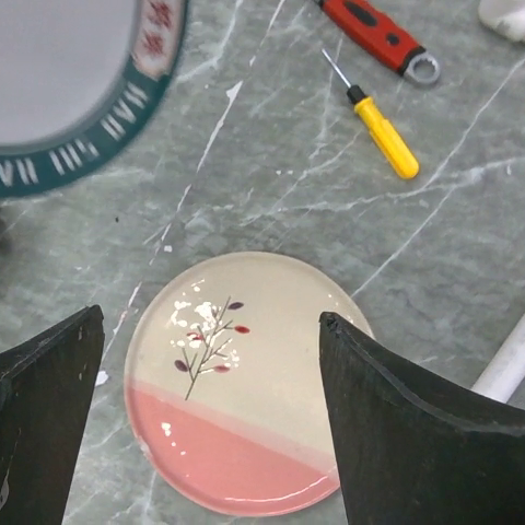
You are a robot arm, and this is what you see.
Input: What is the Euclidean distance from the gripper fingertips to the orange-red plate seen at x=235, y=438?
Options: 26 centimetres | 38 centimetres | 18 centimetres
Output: 26 centimetres
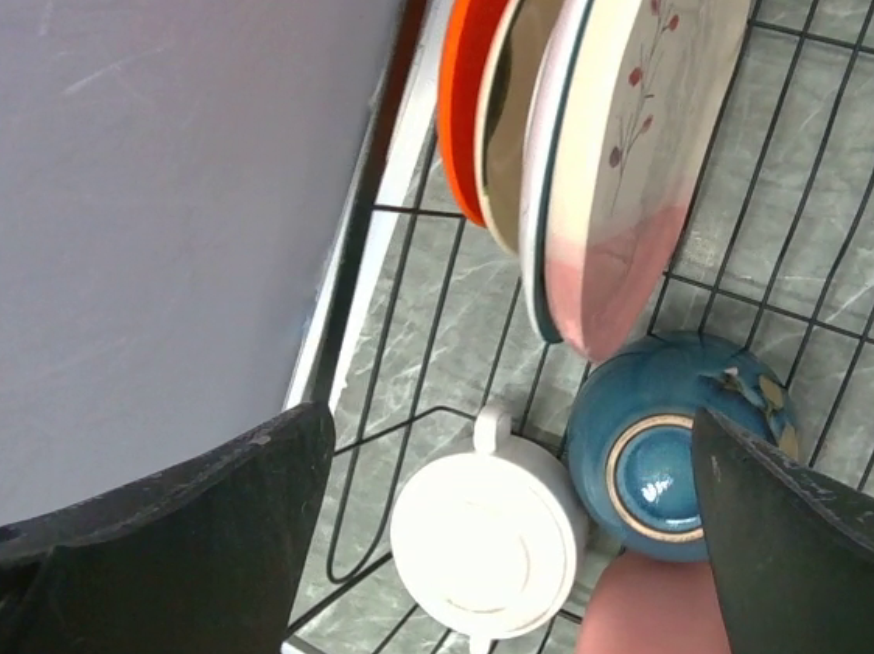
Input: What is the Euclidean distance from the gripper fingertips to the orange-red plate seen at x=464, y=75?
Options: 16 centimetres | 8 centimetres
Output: 16 centimetres
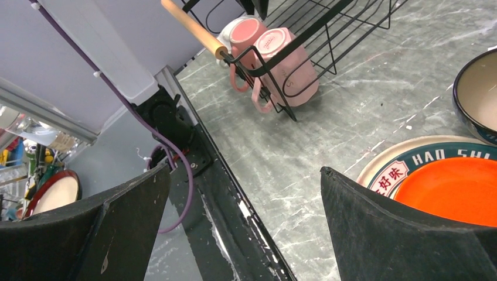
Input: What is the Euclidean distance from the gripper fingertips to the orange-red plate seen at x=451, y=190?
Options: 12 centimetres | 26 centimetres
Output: 26 centimetres
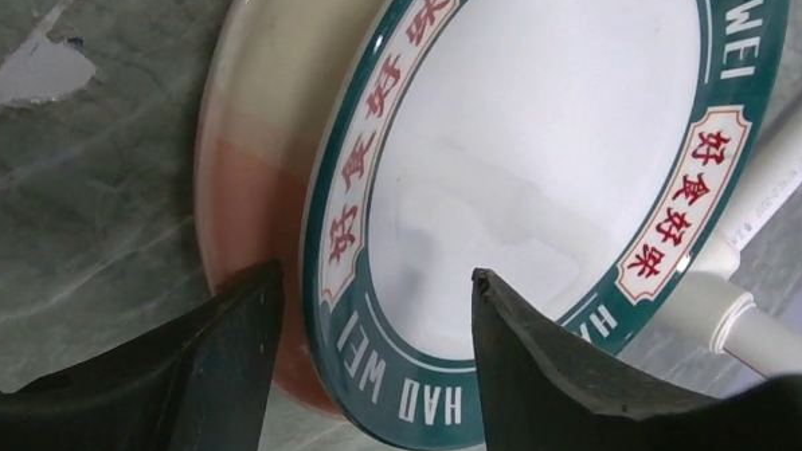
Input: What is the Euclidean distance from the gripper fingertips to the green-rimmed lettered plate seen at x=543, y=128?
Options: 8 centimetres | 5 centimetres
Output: 8 centimetres
